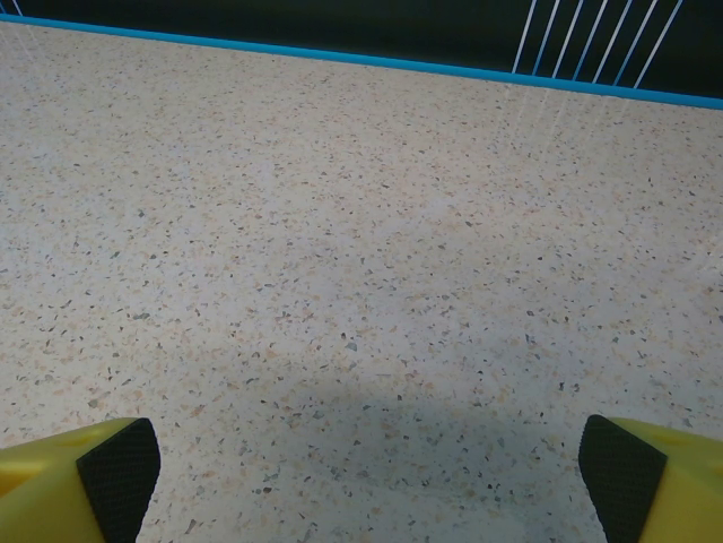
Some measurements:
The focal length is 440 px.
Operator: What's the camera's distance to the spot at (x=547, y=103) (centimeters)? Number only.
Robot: 34.4
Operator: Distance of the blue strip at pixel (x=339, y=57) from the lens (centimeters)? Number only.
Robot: 38.6
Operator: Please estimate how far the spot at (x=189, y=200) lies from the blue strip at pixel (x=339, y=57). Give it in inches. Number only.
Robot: 8.3
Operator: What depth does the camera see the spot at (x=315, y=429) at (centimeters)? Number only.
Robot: 17.7
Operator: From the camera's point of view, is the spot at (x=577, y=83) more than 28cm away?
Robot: Yep.
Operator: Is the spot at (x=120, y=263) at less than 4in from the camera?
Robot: Nope.
